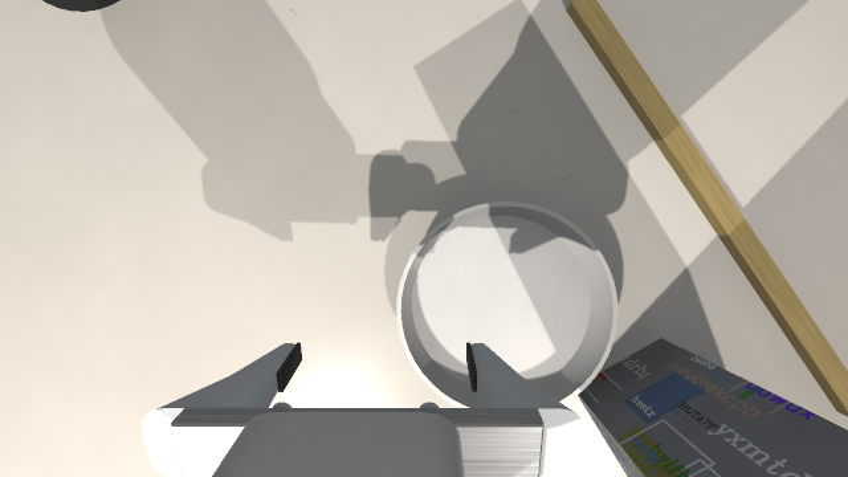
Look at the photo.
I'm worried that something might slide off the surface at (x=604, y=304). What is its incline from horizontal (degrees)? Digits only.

78

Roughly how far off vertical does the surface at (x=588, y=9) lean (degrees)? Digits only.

90

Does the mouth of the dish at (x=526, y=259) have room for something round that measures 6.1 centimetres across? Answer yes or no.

Yes

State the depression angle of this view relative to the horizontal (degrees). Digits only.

87

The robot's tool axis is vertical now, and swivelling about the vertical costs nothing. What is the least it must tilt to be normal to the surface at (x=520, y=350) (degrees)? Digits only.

0

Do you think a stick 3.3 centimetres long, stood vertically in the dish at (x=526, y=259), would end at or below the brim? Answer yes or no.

No

